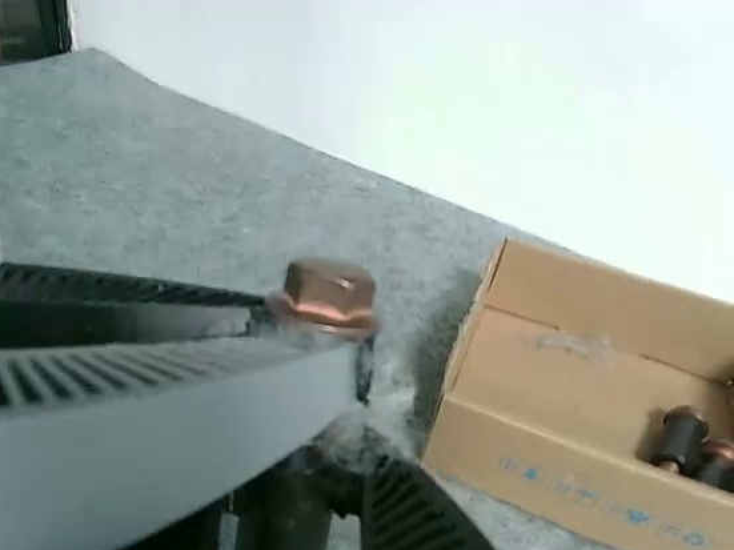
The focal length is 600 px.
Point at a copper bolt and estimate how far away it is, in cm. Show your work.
Location: (327, 293)
Edges: (285, 284), (372, 305)
Apparent size = sqrt((372 - 285)^2 + (305 - 284)^2) = 89 px
Real size: about 1.8 cm
Depth = focal length * real size / apparent size = 600 * 1.8 / 89 = 12.1 cm
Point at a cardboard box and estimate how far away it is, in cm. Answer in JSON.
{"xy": [576, 352], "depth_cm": 37.4}
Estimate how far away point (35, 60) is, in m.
0.711
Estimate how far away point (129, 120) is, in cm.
59.6
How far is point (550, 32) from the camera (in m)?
0.432
